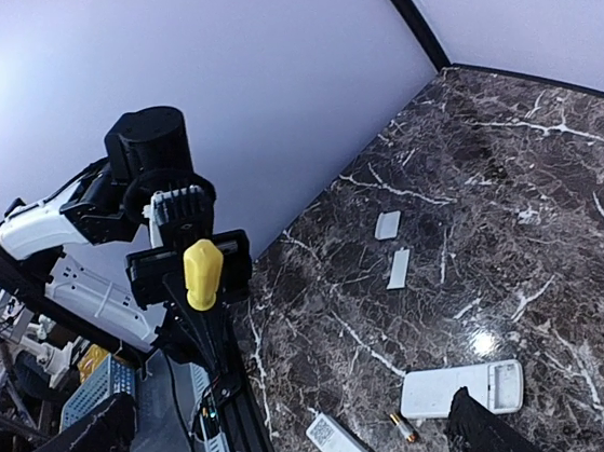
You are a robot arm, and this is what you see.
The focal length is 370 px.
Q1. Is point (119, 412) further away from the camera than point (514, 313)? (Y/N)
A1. N

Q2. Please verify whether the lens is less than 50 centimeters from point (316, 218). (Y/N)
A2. N

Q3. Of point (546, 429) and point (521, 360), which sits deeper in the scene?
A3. point (521, 360)

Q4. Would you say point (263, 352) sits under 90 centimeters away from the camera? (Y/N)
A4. Y

